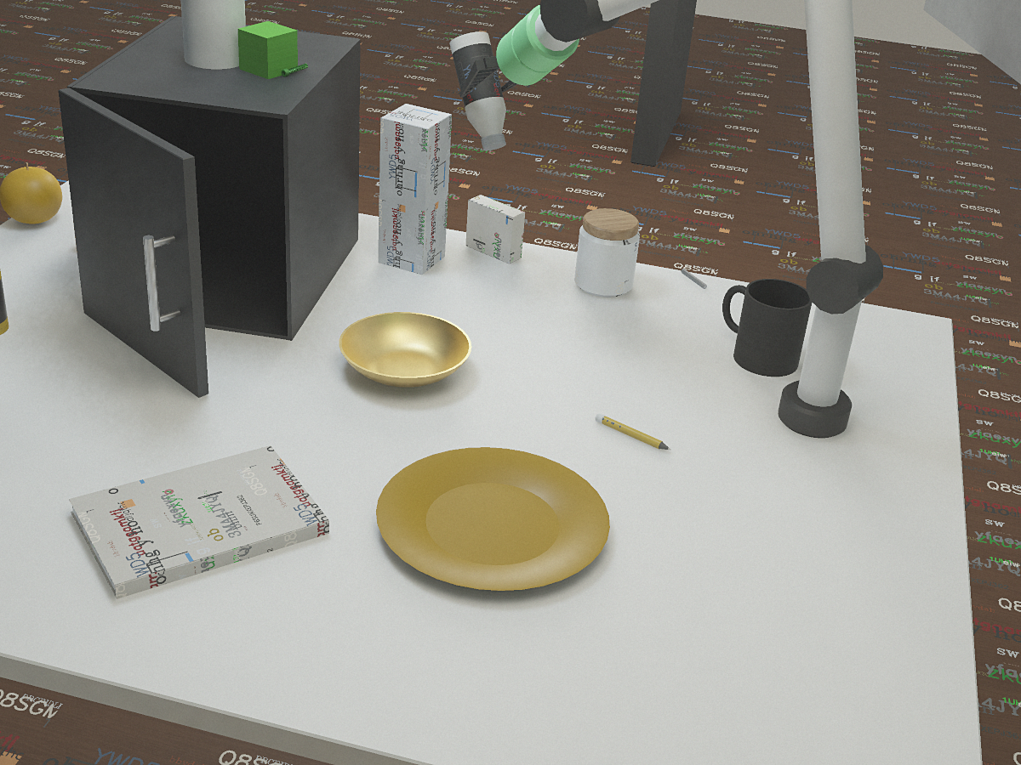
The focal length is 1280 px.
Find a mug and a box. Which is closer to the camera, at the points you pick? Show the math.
Mug: pixel (769, 326), depth ≈ 157.3 cm
Box: pixel (495, 229), depth ≈ 181.7 cm
Depths: 157.3 < 181.7
Closer to the camera: mug
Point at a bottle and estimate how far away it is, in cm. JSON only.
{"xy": [485, 93], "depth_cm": 161.6}
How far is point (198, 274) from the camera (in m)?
1.40
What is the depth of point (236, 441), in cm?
140.5
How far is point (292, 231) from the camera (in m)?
1.53
